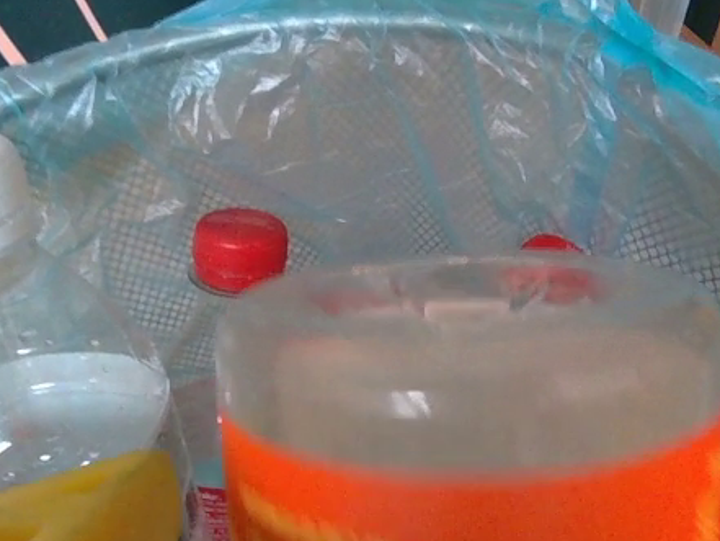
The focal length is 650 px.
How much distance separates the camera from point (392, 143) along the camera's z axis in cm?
20.1

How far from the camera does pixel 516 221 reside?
199 millimetres

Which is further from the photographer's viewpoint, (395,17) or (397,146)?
(397,146)

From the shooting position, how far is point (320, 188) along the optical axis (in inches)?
8.15

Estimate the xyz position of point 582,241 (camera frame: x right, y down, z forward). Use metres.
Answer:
(0.065, -0.009, 0.186)

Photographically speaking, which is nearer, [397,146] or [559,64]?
[559,64]

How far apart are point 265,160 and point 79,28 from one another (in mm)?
283

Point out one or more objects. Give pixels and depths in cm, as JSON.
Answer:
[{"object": "orange-labelled plastic bottle", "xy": [479, 499], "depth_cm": 5.9}]

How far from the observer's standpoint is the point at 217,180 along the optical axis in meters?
0.196

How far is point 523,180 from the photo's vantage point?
0.638 feet

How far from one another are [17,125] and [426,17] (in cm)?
10.9

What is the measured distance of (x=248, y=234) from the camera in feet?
0.656

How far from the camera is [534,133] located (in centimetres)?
18.5

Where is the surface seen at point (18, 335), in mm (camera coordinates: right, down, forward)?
(-72, 14, 142)

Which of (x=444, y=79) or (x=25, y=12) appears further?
(x=25, y=12)

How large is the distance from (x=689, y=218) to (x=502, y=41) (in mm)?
69

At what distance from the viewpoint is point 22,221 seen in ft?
0.441

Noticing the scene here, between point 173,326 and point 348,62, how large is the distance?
0.102m
